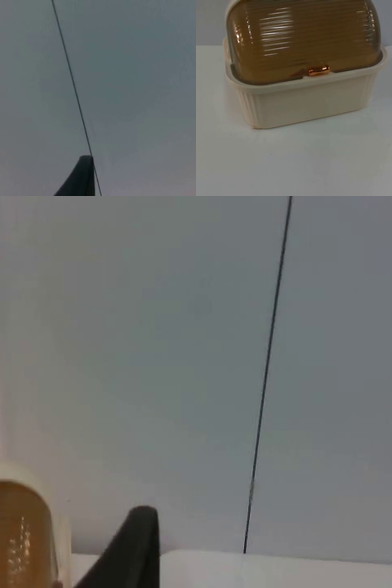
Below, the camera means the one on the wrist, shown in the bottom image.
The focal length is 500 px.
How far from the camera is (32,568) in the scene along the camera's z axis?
1.735 feet

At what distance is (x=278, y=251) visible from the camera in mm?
641

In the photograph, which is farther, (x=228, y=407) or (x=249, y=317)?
(x=228, y=407)

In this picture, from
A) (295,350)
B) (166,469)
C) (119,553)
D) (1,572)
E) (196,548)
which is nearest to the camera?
(119,553)

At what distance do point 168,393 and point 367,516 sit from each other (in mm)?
383

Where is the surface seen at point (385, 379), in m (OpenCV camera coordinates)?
(0.263, -0.017, 0.709)

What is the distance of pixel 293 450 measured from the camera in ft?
2.500

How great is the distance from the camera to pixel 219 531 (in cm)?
83.1

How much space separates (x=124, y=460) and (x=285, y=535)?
0.298m

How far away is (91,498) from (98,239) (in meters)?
0.408

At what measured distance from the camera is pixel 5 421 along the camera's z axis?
2.466ft

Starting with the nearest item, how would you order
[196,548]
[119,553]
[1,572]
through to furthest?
[119,553] < [1,572] < [196,548]

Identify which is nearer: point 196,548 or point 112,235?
point 112,235

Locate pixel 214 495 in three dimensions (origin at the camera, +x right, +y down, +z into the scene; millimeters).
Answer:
(30, 167, 801)

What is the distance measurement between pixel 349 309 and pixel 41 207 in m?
0.413

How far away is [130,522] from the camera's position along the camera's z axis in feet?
0.359

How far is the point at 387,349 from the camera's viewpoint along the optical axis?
69.0 cm

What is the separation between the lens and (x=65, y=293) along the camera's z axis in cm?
67.0

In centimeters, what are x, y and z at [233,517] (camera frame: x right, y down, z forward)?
(6.3, 20.8, 81.8)

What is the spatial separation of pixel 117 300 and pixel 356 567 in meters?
0.584

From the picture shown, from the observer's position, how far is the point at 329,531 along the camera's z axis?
0.826m

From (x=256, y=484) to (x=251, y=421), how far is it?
11.3 cm

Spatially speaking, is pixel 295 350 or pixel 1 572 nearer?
pixel 1 572
